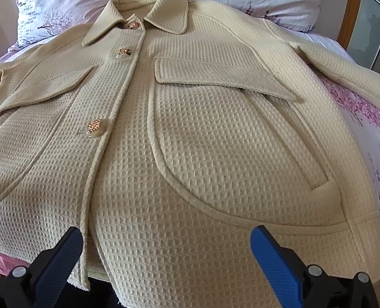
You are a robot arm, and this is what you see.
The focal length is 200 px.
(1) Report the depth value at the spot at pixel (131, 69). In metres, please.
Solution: 0.229
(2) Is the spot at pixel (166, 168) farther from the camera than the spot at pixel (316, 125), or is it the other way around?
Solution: spot at pixel (316, 125)
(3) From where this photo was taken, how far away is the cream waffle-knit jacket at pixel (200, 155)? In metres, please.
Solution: 0.152
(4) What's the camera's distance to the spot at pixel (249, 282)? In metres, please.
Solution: 0.112
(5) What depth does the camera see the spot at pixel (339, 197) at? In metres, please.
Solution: 0.147
